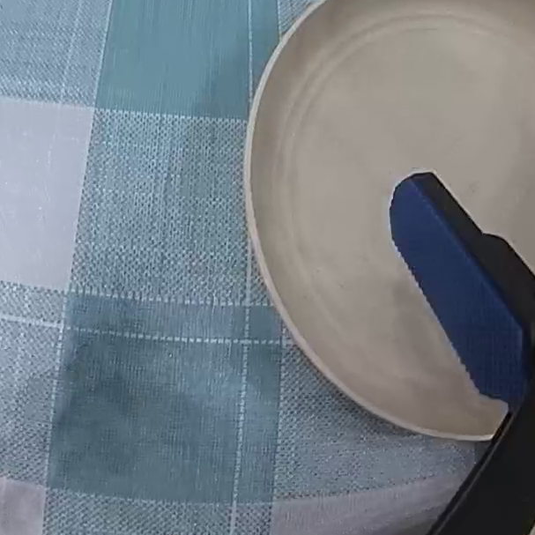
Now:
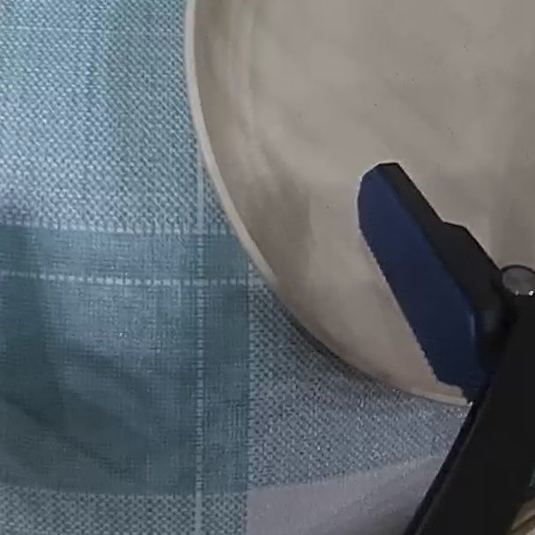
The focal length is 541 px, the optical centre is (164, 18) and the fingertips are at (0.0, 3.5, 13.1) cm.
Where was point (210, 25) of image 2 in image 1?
[264, 144]
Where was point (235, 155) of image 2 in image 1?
[278, 245]
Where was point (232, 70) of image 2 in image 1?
[279, 179]
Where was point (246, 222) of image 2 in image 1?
[283, 297]
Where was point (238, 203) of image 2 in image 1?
[278, 282]
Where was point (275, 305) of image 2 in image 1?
[302, 360]
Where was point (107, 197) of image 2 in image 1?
[178, 277]
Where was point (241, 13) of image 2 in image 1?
[287, 132]
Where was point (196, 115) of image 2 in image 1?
[249, 214]
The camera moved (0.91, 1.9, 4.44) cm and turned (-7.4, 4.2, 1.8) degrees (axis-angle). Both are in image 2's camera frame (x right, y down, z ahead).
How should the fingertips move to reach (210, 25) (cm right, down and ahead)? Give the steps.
Match in image 1: (264, 144)
Lens distortion: too large to triangulate
Estimated depth ≈ 13.8 cm
Right of the camera = (x - centre x) × depth / focal length = (210 - 164) × 13.8 / 541 = 1.2 cm
Down from the camera = (y - centre y) × depth / focal length = (25 - 18) × 13.8 / 541 = 0.2 cm
From the fingertips = (right, down, depth) - fingertips = (1.2, 0.2, 13.8) - (0.0, 3.5, 13.1) = (1.2, -3.3, 0.7) cm
If I closed now, would that point be between the fingertips? no
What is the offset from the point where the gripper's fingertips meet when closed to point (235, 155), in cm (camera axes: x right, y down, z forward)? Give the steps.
Match in image 1: (278, 245)
Lens distortion: too large to triangulate
Estimated depth ≈ 13.1 cm
Right of the camera = (x - centre x) × depth / focal length = (235 - 164) × 13.1 / 541 = 1.7 cm
Down from the camera = (y - centre y) × depth / focal length = (155 - 18) × 13.1 / 541 = 3.3 cm
From the fingertips = (right, down, depth) - fingertips = (1.7, 3.3, 13.1) - (0.0, 3.5, 13.1) = (1.7, -0.2, 0.0) cm
If I closed now, would that point be between the fingertips? yes
